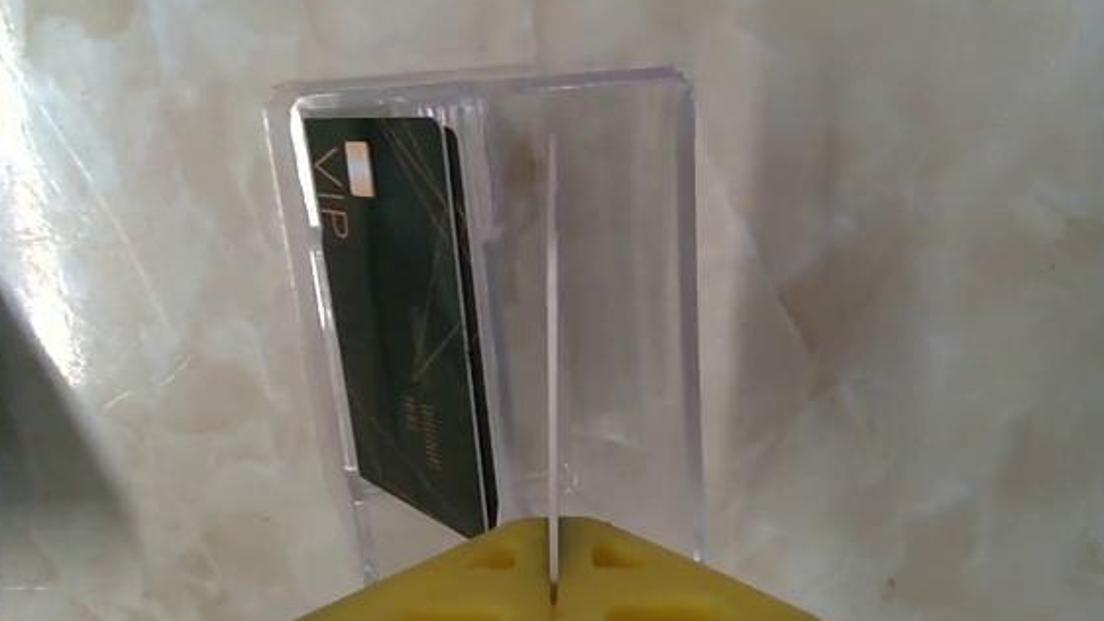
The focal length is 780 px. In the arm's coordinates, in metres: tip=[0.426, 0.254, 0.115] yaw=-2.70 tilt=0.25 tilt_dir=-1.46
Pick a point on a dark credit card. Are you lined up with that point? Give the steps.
Dark credit card: pixel (411, 319)
Going straight down, the gripper lands at: (519, 320)
Offset right in the image ≈ -0.023 m
Offset up in the image ≈ 0.013 m
Image right, in the arm's axes = (cos(yaw), sin(yaw)) = (cos(-2.70), sin(-2.70)) = (-0.904, -0.427)
Image up, in the arm's axes = (-sin(yaw), cos(yaw)) = (0.427, -0.904)
Move = offset right × image right + offset up × image up = -0.023 × (-0.904, -0.427) + 0.013 × (0.427, -0.904) = (0.026, -0.002) m
Target = tip + move = (0.426, 0.254) + (0.026, -0.002) = (0.452, 0.252) m
Length of the move = √(0.026² + (-0.002)²) = 0.026 m
Lined up (within 0.02 m)? 0.026 ≥ 0.02, so no
